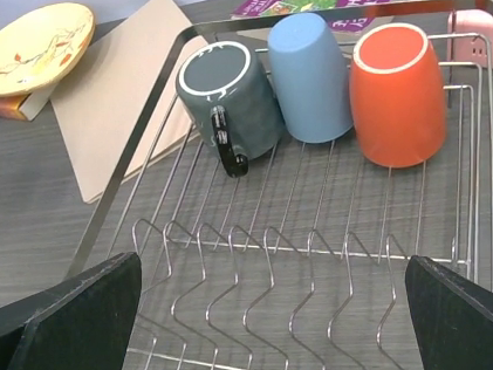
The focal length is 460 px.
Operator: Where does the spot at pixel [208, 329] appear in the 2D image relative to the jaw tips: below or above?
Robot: Below
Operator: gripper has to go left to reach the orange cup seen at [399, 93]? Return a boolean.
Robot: False
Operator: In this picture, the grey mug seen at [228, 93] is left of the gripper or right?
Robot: left
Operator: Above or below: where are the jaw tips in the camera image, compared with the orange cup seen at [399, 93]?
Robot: Below
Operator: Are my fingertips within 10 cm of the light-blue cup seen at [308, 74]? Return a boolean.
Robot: False
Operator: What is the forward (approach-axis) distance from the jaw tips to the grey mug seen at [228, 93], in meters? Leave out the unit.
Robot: 0.26
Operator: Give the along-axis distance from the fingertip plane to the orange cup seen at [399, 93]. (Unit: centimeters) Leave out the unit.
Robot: 22
